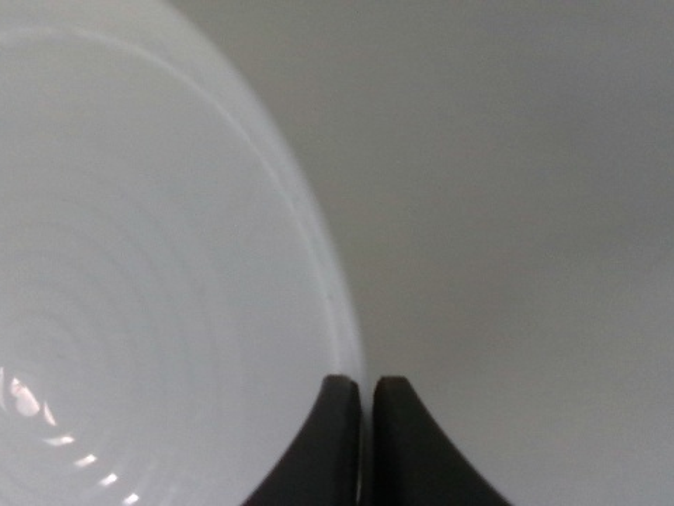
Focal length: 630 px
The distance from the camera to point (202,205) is 5.6 inches.
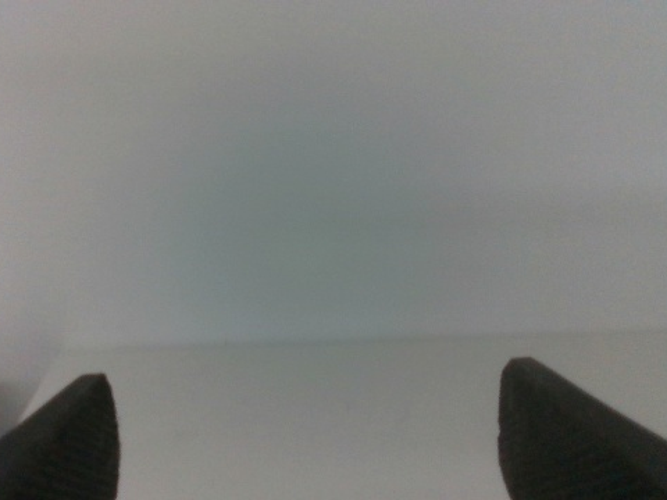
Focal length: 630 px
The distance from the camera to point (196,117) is 23.5 inches.
